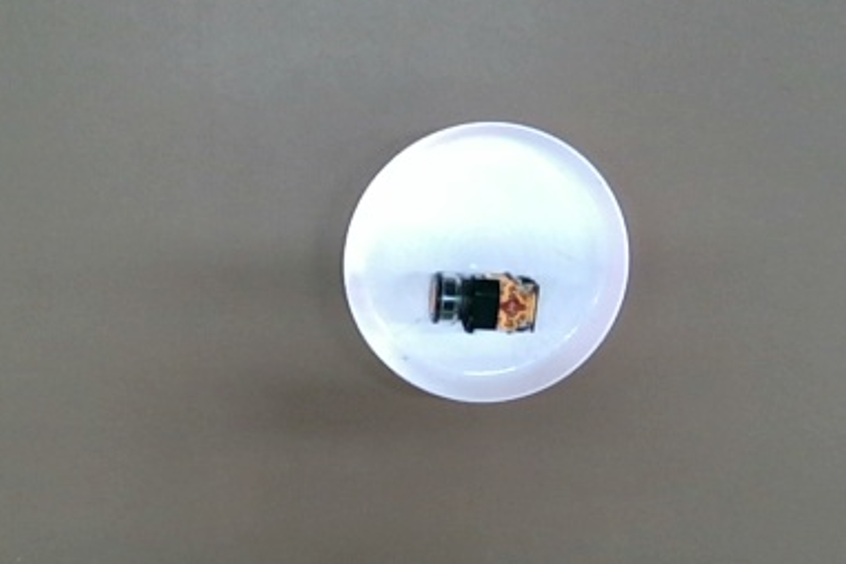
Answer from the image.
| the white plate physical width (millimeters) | 184 |
